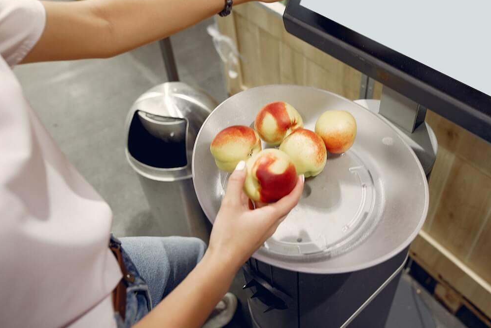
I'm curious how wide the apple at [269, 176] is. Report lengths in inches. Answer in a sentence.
The width across the apple at [269, 176] works out to 2.6 inches.
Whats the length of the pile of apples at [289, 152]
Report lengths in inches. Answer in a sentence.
The longest visible dimension of the pile of apples at [289, 152] is 8.0 inches.
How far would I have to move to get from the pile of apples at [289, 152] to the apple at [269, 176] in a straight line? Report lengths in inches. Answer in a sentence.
A string stretched from the pile of apples at [289, 152] to the apple at [269, 176] would measure 2.8 inches.
